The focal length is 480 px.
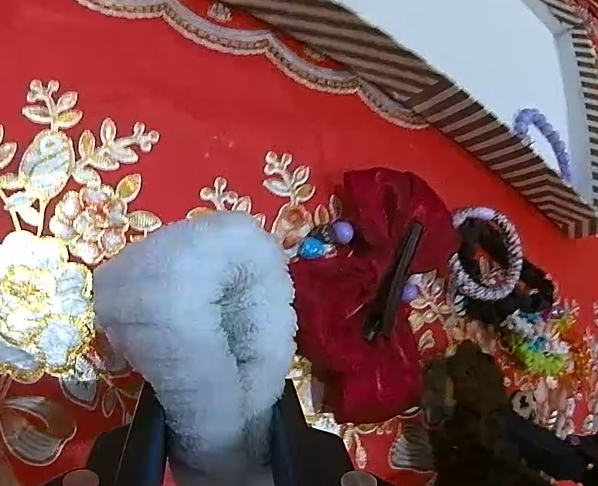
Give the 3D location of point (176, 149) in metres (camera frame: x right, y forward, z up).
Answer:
(-0.048, 0.186, 0.038)

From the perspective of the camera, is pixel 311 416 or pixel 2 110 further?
pixel 311 416

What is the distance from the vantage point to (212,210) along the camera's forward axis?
0.616 ft

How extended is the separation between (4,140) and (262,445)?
0.14 m

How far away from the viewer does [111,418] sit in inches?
6.00

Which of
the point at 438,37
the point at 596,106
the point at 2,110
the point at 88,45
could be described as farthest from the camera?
the point at 596,106

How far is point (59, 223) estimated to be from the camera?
15.7 centimetres

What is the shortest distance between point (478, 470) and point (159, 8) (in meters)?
0.25

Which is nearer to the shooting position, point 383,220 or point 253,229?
point 253,229

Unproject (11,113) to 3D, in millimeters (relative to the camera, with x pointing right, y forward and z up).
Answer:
(-108, 155, 53)

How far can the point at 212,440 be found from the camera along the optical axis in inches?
3.88

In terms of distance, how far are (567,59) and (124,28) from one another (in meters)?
0.39

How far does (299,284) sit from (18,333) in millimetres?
105

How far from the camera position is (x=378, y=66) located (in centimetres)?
22.9

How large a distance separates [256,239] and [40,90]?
0.12 metres

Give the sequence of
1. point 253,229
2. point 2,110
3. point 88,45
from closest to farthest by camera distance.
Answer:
1. point 253,229
2. point 2,110
3. point 88,45

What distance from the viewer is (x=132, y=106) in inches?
7.10

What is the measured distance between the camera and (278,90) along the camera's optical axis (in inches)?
8.52

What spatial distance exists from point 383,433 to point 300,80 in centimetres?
17.1

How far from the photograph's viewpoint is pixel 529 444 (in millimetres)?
194

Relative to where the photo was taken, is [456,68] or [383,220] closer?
[383,220]

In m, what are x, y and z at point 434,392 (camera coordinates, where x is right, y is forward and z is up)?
(0.064, 0.206, -0.067)

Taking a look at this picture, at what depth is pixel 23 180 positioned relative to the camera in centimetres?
15.3
